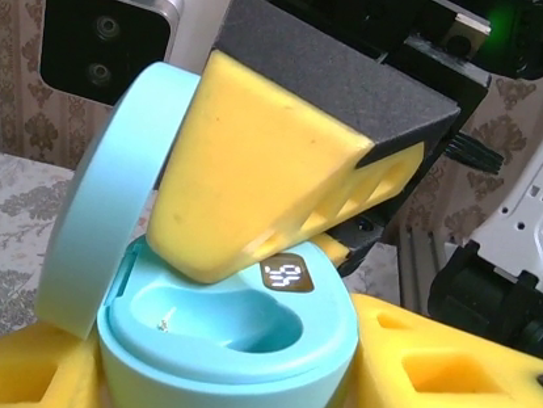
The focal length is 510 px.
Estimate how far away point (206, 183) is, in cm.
8.7
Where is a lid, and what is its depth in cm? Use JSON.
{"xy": [112, 185], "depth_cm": 6.7}
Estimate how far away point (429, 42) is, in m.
0.137
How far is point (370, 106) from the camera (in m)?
0.096
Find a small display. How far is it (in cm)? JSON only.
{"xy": [283, 270], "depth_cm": 8.7}
